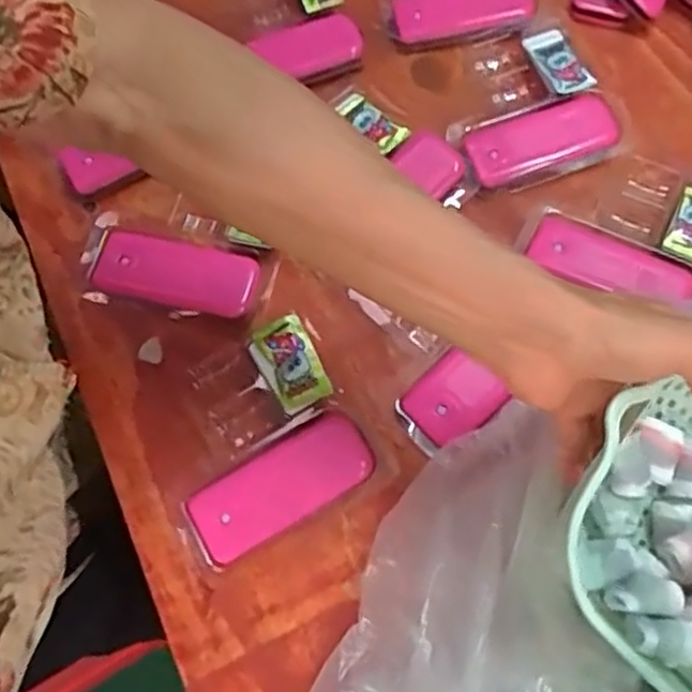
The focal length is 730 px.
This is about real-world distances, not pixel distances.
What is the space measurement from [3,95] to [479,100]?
35.9 cm

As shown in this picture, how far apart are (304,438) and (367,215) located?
0.560 ft

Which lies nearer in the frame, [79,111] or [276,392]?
[79,111]

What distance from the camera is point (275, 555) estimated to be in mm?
417

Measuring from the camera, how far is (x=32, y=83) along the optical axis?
26.9cm

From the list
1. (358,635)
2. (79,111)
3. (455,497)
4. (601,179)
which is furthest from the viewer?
(601,179)

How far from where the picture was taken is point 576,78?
517 millimetres

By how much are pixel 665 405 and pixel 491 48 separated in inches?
12.06

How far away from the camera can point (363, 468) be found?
1.392ft

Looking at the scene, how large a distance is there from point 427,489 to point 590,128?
0.934ft

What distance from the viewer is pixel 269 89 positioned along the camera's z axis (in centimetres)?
30.0

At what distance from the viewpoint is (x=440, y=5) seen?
1.794 feet

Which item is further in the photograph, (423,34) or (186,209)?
(423,34)

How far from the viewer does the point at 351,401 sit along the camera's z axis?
45.8cm

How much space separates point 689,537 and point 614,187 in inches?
10.25

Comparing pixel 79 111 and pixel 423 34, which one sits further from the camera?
pixel 423 34

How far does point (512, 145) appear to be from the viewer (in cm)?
51.6

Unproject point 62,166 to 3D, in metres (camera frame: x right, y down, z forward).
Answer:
(-0.192, -0.121, 0.494)

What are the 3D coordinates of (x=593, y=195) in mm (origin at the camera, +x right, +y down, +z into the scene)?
(174, -106, 513)

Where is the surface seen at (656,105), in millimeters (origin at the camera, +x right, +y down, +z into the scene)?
(230, -178, 540)

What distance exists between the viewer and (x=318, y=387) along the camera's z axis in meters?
0.434

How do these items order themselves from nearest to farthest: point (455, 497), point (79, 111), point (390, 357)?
point (79, 111)
point (455, 497)
point (390, 357)

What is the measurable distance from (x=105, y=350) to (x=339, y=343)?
14.9cm
